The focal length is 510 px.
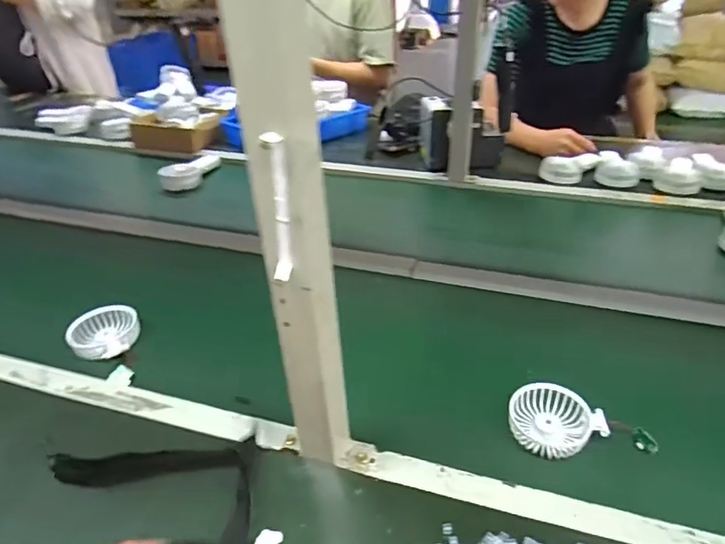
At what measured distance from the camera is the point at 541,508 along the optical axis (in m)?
0.48

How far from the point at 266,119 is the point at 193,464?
0.38 meters

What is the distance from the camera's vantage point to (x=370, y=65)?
1582mm

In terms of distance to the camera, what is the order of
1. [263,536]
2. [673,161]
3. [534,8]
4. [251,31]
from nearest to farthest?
[251,31]
[263,536]
[673,161]
[534,8]

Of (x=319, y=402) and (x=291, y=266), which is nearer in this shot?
(x=291, y=266)

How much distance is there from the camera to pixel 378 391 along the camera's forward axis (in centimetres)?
93.3

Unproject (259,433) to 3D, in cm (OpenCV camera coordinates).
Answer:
(-11.2, 17.6, 56.6)

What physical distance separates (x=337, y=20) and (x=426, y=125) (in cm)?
59.8

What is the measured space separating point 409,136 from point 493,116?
0.23 meters

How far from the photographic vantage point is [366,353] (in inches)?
36.20

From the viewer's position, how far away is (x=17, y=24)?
1.75 m

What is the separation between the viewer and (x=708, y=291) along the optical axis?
99.6 cm

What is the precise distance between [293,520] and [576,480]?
66.2cm

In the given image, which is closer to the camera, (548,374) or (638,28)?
(548,374)

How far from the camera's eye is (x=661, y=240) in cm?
106.7

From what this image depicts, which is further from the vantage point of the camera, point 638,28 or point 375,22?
point 375,22

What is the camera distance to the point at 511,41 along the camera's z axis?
107.5 centimetres

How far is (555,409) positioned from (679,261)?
671mm

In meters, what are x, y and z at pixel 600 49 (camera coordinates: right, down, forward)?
(0.618, -0.577, 1.291)

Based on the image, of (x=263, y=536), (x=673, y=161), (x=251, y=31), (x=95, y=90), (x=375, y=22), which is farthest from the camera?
(x=95, y=90)

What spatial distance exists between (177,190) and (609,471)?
1.09 meters

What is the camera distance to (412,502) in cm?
50.0

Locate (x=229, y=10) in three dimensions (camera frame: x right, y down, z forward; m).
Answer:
(-0.082, -0.162, 0.320)
